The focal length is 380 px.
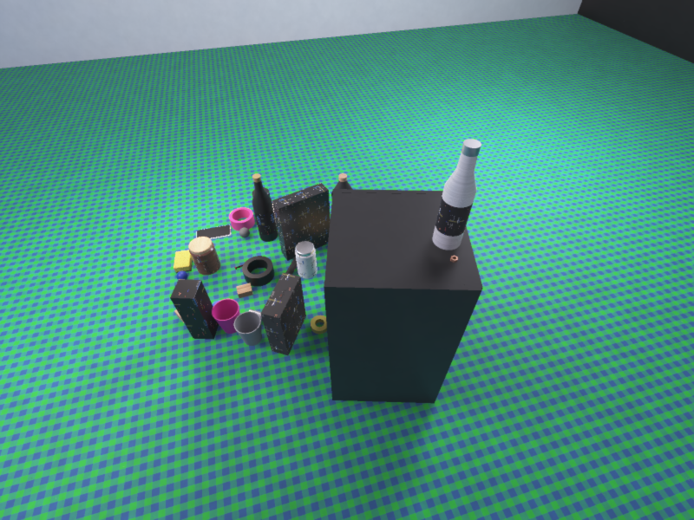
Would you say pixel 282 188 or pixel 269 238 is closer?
pixel 269 238

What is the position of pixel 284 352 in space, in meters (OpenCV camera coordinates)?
(-0.202, 0.297, 1.217)

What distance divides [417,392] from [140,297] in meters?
1.036

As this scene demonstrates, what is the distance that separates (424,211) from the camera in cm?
88.1

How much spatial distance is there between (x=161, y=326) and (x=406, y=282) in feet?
3.150

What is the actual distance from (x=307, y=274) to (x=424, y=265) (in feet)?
2.373

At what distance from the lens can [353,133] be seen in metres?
2.188

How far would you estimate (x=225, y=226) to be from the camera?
1.636 m

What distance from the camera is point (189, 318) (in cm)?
118.0

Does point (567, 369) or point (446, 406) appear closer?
point (446, 406)

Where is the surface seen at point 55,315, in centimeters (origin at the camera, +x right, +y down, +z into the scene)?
(-102.7, 19.4, 133.7)

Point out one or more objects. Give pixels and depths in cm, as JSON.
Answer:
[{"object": "phone", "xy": [215, 232], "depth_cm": 161.0}, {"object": "block", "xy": [245, 290], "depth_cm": 137.7}, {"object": "box", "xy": [303, 218], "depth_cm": 140.7}, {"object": "sponge", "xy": [183, 262], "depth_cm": 146.4}]

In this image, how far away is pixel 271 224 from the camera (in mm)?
1530

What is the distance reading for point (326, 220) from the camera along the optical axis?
4.858 feet

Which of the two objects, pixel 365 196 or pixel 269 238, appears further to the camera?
pixel 269 238

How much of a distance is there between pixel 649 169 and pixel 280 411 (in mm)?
2127

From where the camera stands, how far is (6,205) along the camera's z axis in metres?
1.747

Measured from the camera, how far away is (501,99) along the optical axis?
247.9 cm
